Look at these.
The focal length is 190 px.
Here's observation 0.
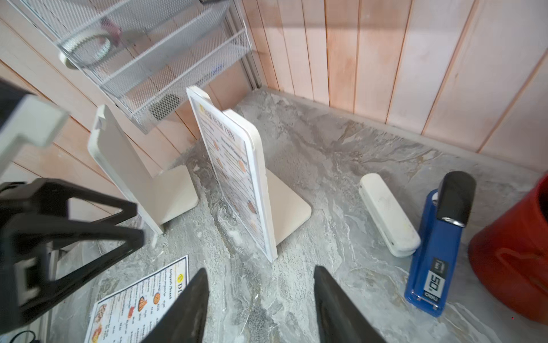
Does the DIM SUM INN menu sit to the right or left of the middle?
Left.
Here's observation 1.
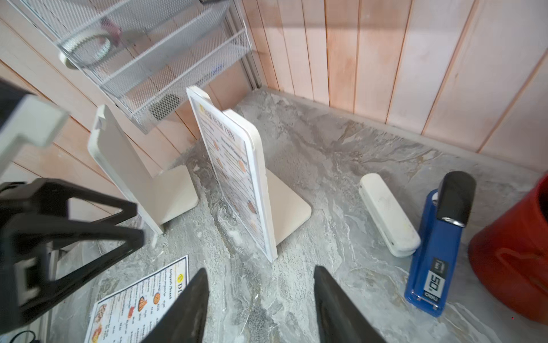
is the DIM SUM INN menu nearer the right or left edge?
Left.
